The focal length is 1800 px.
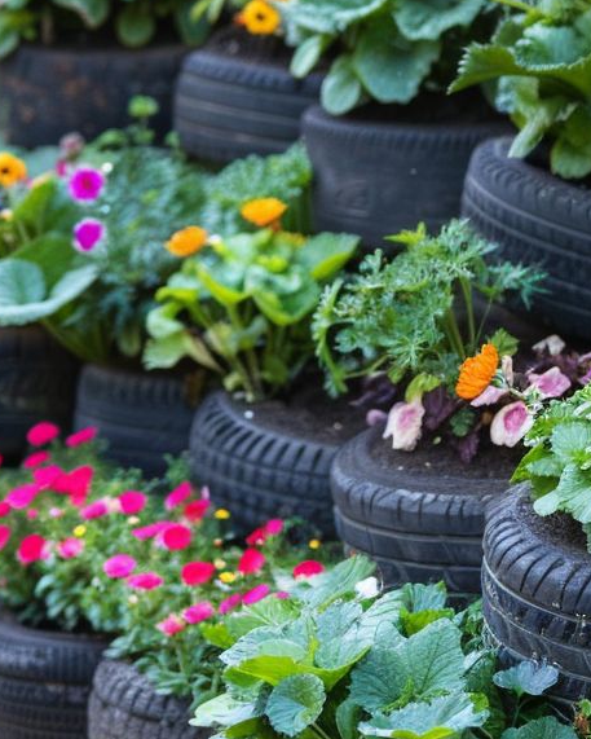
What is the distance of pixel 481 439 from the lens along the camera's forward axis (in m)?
3.77

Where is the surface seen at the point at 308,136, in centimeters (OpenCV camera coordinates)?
(3, -60, 463)

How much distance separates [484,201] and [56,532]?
1327mm

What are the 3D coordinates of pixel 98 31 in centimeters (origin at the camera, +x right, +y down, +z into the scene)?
(-62, -107, 564)

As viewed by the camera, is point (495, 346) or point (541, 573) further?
point (495, 346)

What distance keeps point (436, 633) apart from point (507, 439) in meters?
0.65

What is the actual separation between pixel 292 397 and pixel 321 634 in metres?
1.38

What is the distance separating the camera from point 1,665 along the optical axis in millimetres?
4288

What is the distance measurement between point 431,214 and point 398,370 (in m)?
0.72

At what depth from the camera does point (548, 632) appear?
300cm

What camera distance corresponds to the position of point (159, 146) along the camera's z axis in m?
5.44

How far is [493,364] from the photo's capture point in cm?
352

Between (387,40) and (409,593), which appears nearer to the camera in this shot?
(409,593)

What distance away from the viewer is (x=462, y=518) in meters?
3.51

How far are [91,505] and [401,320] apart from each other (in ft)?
3.25

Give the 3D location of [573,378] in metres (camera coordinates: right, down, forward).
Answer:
(0.57, 0.02, 3.66)

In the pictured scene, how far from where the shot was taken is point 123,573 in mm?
4014

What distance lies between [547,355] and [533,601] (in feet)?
2.99

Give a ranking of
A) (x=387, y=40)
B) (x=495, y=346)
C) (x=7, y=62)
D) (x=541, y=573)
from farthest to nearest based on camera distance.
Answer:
(x=7, y=62)
(x=387, y=40)
(x=495, y=346)
(x=541, y=573)

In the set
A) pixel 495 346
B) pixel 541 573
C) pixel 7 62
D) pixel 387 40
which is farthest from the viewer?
pixel 7 62

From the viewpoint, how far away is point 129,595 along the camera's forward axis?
13.2 ft

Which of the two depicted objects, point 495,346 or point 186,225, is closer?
point 495,346

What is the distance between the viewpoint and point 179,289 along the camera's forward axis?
14.5ft
